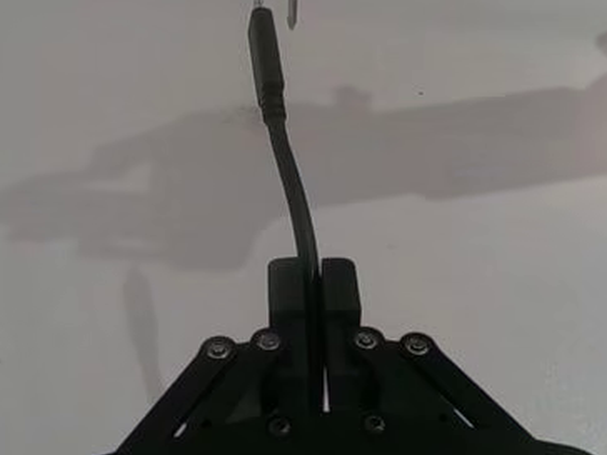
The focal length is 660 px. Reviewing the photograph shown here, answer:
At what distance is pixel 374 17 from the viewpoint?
0.445 metres

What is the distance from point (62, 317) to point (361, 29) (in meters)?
0.267

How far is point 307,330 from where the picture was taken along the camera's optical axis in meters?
0.155

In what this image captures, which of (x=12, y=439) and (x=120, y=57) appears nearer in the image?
(x=12, y=439)

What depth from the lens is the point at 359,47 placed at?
42.5cm

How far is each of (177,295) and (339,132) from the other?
13.5cm

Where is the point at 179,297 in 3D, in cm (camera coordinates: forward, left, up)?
(30.5, 5.8, -3.3)

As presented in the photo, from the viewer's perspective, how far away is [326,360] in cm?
15.2

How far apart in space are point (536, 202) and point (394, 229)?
3.00 inches

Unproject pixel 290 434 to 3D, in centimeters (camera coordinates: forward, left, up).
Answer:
(11.5, 0.2, -3.6)

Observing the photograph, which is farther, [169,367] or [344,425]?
[169,367]

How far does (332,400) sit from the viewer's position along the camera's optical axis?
146 mm

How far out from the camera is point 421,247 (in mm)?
321

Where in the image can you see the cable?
[295, 189]

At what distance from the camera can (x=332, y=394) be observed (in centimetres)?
14.6

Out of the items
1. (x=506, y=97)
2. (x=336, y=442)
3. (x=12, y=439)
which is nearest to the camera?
(x=336, y=442)

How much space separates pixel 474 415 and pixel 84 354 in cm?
20.4

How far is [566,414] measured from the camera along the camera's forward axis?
266mm
